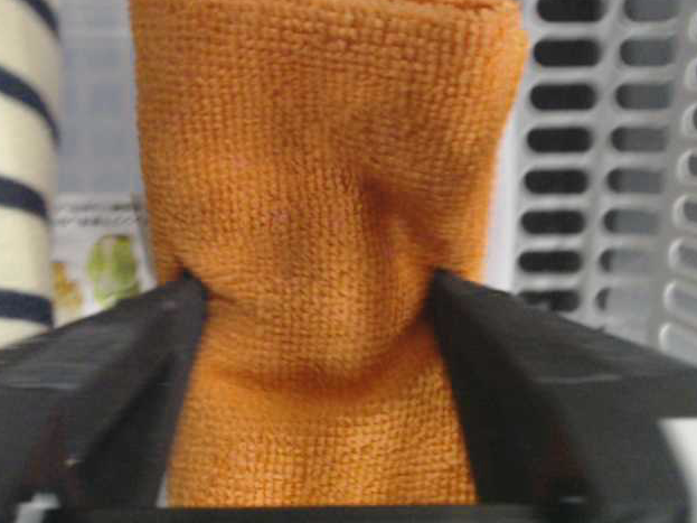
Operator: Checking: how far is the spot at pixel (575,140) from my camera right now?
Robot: 9.2 inches
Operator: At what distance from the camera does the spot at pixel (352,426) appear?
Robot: 6.1 inches
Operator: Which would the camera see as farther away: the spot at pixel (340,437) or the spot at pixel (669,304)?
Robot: the spot at pixel (669,304)
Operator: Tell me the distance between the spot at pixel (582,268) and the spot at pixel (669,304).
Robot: 1.2 inches
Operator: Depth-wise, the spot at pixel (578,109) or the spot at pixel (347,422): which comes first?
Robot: the spot at pixel (347,422)
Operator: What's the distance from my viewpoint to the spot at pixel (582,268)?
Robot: 9.5 inches
